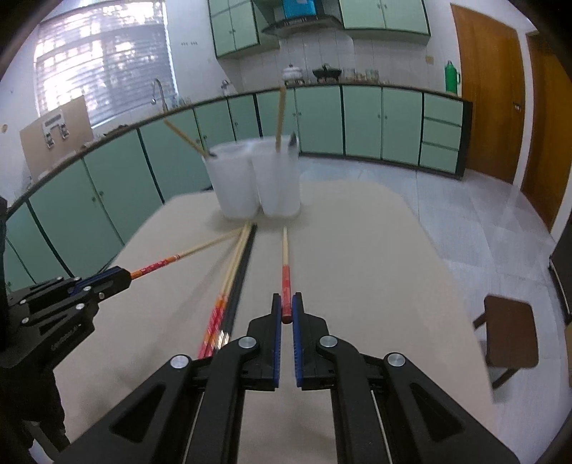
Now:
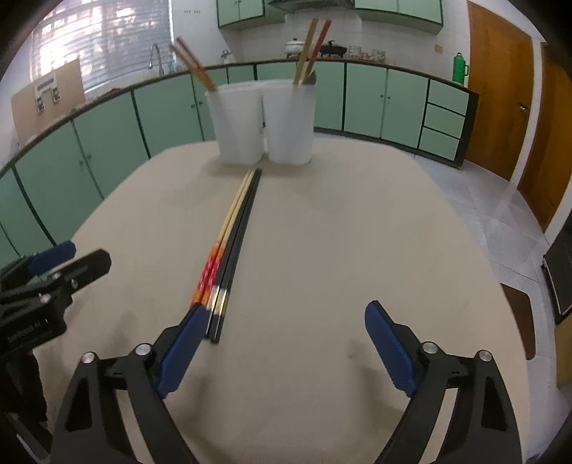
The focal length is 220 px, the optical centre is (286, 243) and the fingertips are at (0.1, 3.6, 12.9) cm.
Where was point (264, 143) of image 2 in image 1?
[258, 199]
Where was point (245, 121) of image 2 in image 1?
[239, 182]
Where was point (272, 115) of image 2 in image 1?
[261, 177]
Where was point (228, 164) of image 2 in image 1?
[228, 218]
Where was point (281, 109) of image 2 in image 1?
[269, 171]
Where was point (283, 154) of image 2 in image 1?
[275, 208]
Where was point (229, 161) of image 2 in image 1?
[228, 215]
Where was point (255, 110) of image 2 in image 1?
[246, 172]
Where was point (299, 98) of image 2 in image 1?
[282, 161]
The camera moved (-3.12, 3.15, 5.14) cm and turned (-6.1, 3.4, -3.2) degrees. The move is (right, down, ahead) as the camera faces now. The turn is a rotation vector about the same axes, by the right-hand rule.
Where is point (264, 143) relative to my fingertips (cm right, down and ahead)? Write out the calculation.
In image 1: (258, 199)
Lens distortion: too large to triangulate
Estimated depth ≈ 30.6 cm
Right of the camera ≈ -3.4 cm
Down from the camera ≈ -15.0 cm
Offset = (right, down, depth) − fingertips = (-3.4, -15.0, 30.6) − (0.1, 3.6, 12.9) = (-3.5, -18.6, 17.7) cm
Would closing now pinch that exact spot? no
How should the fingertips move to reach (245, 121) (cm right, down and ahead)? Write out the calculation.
In image 1: (239, 182)
Lens distortion: too large to triangulate
Estimated depth ≈ 26.2 cm
Right of the camera ≈ -5.5 cm
Down from the camera ≈ -16.5 cm
Offset = (right, down, depth) − fingertips = (-5.5, -16.5, 26.2) − (0.1, 3.6, 12.9) = (-5.6, -20.1, 13.3) cm
Would closing now pinch that exact spot? no
